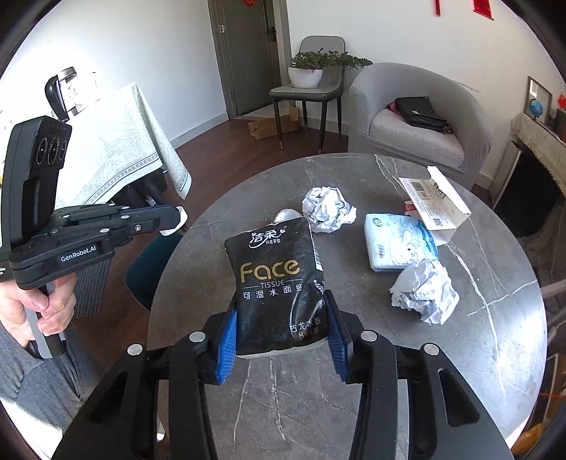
[request] How far into the scene is point (306, 329), counting from the camera, in m? Number only.
[reply] 0.097
[request] Checking: how far is point (150, 258) from my camera right now, in m? Number only.
[reply] 0.580
[request] Find the depth of point (130, 277). I need it in m. Number only.
[reply] 0.513
[request] What's the distance from my viewpoint to point (194, 104), in m? Number only.
[reply] 1.710
[request] whether point (149, 88) is farther from the viewer than point (444, 210)
[reply] yes
[request] Tell me the distance from the viewpoint to point (276, 57). I need it in m. Number only.
[reply] 2.021
[request] Can you estimate how far point (194, 104) is from point (130, 277), in m? Number only.
[reply] 1.907
